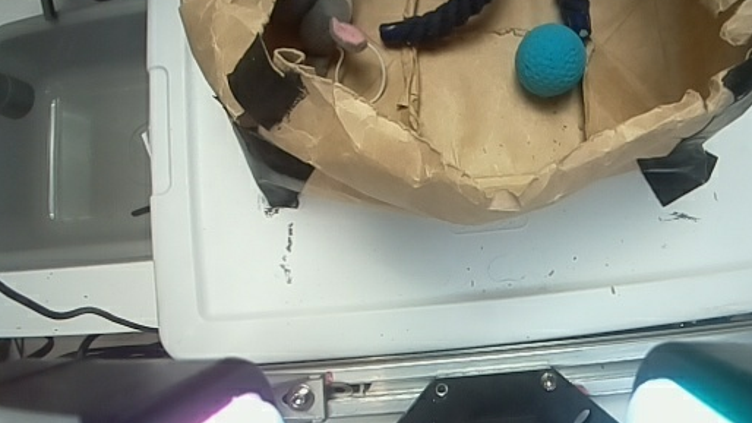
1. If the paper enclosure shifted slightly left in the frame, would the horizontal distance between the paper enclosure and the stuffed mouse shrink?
yes
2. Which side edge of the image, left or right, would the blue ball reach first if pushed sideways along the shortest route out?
right
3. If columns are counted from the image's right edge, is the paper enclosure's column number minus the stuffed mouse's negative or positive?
negative
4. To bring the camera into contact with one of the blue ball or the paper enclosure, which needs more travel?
the blue ball
